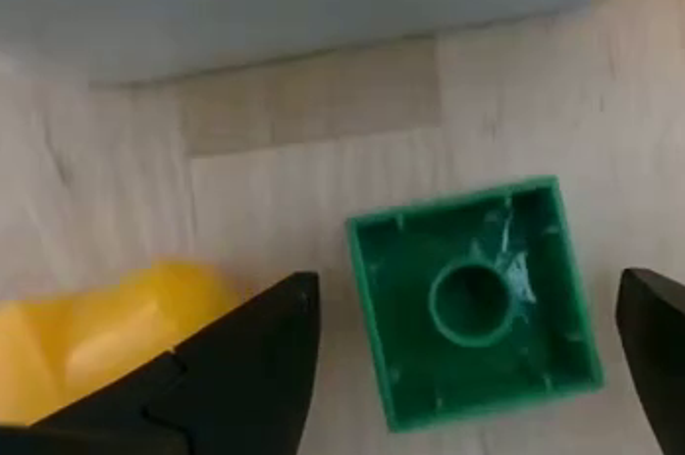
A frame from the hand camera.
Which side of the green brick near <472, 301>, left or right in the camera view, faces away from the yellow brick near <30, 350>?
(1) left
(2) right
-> (2) right
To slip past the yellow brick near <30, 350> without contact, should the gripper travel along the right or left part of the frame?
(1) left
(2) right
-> (2) right
